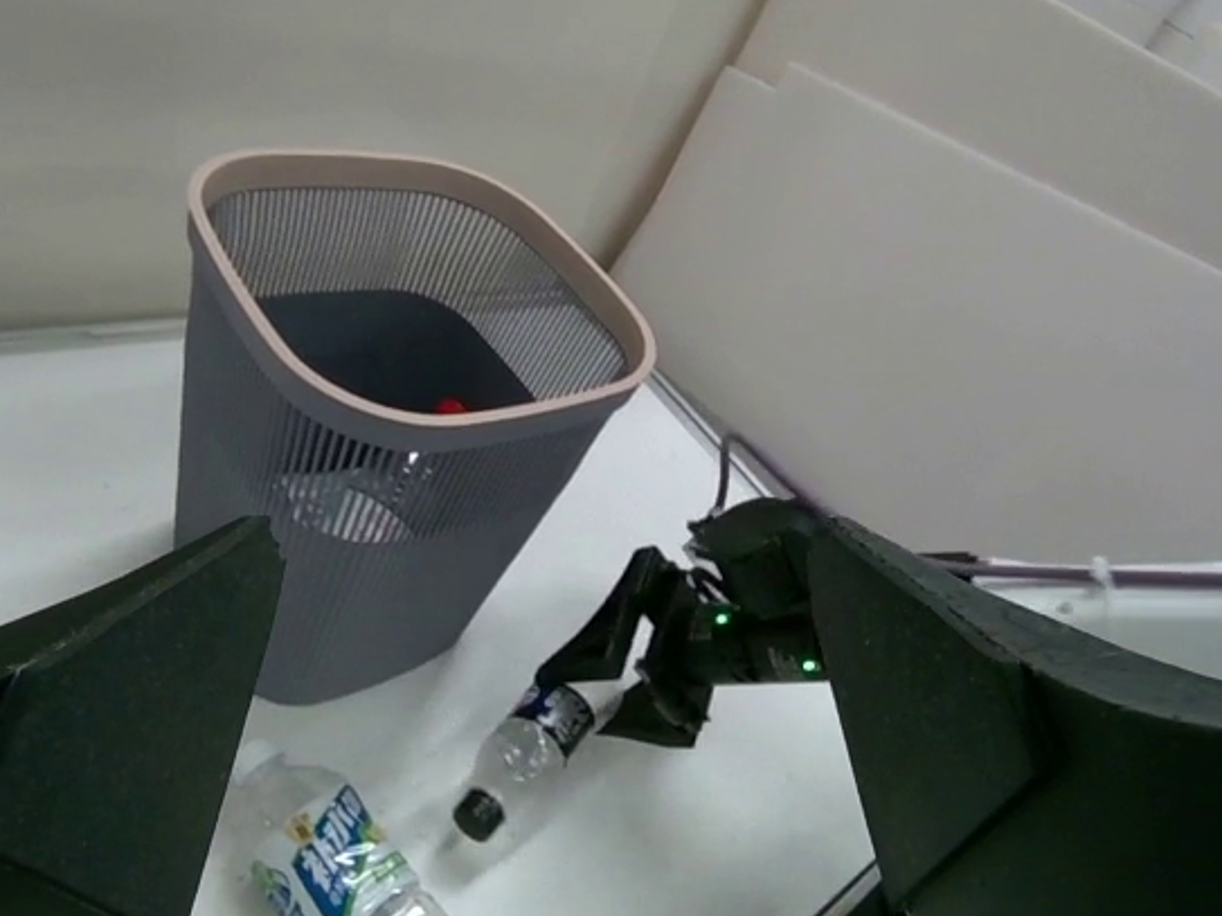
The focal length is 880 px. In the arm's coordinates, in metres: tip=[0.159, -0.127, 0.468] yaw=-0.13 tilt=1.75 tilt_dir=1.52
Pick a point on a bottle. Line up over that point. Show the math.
Bottle: pixel (311, 851)
Spot straight below the gripper: below the image
Offset right in the image ≈ 0.011 m
Offset up in the image ≈ 0.121 m
Image right, in the arm's axes = (cos(yaw), sin(yaw)) = (cos(-0.13), sin(-0.13)) = (0.992, -0.130)
Image up, in the arm's axes = (-sin(yaw), cos(yaw)) = (0.130, 0.992)
Move = offset right * image right + offset up * image up = 0.011 * (0.992, -0.130) + 0.121 * (0.130, 0.992) = (0.027, 0.119) m
Goal = tip + move = (0.159, -0.127) + (0.027, 0.119) = (0.186, -0.008) m
Distance to move = sqrt(0.027^2 + 0.119^2) = 0.122 m
Already lined up (within 0.02 m)? 0.122 >= 0.02, so no
